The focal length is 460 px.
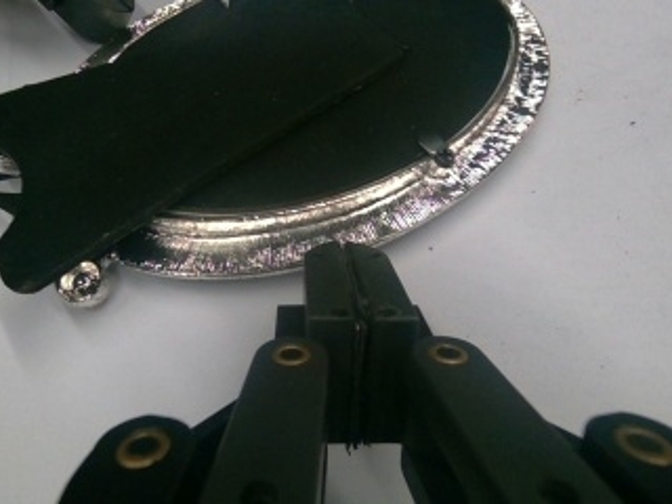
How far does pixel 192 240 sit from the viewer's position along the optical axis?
0.359 ft

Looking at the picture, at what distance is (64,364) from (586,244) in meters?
0.136

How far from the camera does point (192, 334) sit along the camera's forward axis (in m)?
0.107

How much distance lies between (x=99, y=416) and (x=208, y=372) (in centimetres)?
2.5

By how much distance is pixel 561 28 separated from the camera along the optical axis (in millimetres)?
175

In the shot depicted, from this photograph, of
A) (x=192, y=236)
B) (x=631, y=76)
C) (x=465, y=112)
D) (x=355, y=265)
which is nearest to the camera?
(x=355, y=265)

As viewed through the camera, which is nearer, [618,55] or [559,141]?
[559,141]

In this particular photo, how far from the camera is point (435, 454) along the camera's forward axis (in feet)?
0.210

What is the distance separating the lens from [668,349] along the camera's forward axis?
115 millimetres

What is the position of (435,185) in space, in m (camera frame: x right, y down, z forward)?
(0.026, -0.018, 0.124)

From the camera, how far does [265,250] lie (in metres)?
0.110

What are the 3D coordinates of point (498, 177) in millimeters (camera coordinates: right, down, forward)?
(47, -22, 138)

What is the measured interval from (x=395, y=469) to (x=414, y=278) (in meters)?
0.047

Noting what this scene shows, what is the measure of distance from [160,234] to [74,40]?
0.323 ft

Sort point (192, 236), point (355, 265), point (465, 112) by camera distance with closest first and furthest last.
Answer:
point (355, 265) → point (192, 236) → point (465, 112)

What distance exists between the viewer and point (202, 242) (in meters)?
0.110

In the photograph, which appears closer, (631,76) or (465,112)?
(465,112)

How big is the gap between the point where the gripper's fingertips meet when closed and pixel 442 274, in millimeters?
28

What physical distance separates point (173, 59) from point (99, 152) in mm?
42

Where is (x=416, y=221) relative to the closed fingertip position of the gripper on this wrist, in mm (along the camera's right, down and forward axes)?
(21, -14, 8)

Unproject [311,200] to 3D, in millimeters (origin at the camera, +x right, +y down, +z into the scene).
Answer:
(-6, -12, 105)

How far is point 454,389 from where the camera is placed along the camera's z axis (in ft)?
0.202

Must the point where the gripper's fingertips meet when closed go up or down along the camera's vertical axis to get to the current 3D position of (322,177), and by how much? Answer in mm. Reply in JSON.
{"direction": "up", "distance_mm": 25}

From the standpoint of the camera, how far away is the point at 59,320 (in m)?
0.105

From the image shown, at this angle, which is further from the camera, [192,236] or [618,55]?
[618,55]

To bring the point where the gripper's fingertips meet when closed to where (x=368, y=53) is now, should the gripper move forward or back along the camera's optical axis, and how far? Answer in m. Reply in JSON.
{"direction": "forward", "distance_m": 0.020}
